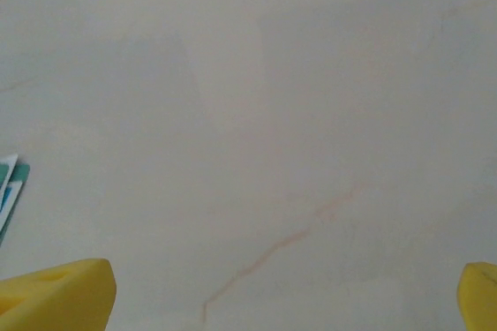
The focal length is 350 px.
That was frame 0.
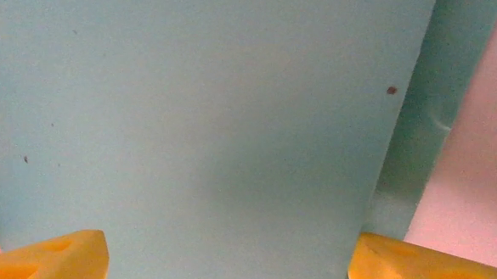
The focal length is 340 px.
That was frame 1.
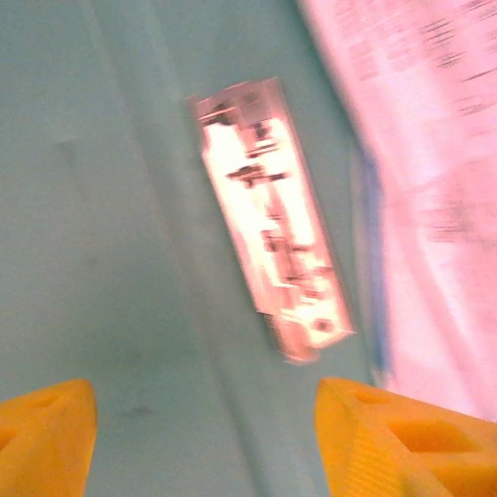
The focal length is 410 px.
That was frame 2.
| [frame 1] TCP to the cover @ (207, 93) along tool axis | 2.7cm |
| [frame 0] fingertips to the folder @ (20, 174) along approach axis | 12.1cm |
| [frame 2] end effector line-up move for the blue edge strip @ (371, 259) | 6.4cm to the right / 0.0cm up |
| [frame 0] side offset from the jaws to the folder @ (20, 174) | 17.1cm to the left |
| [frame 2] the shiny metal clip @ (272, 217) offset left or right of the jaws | 2.5cm to the right |
